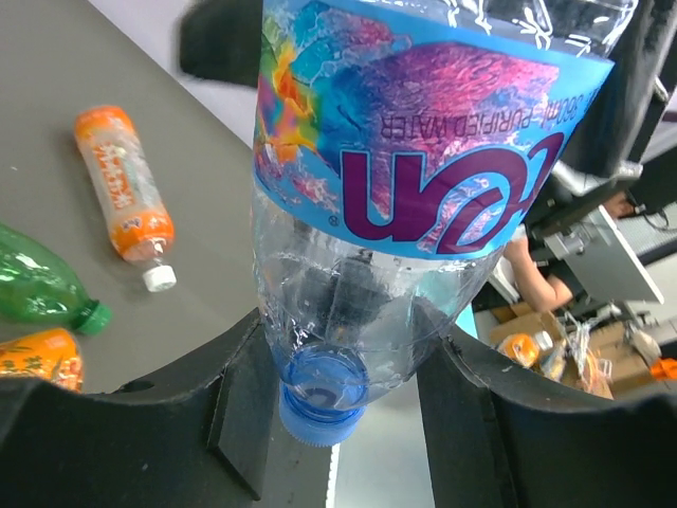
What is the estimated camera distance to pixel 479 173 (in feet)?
0.221

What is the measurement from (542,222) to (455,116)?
0.467 m

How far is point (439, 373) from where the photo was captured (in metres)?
0.099

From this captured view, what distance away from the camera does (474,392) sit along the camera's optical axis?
0.070m

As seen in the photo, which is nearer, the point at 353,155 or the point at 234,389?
the point at 353,155

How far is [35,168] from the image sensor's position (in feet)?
1.424

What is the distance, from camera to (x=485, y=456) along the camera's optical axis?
6.4 centimetres

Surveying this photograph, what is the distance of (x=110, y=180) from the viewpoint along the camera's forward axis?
1.455 ft

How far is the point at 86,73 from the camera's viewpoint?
0.552 metres

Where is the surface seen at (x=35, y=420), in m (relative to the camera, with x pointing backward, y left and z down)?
(-0.038, 0.029, 0.016)

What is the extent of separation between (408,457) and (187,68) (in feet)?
2.287

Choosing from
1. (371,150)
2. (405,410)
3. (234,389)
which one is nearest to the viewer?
(371,150)

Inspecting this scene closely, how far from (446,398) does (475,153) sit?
0.053 metres

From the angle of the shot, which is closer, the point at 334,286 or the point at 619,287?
the point at 334,286

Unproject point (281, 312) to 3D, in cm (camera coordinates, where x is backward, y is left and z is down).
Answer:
(-9.6, 1.4, 1.3)

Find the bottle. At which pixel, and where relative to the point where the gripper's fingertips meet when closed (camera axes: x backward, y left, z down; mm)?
(402, 159), offset (84, -8, -34)

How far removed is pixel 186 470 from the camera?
66 mm

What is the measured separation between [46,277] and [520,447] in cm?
40.0
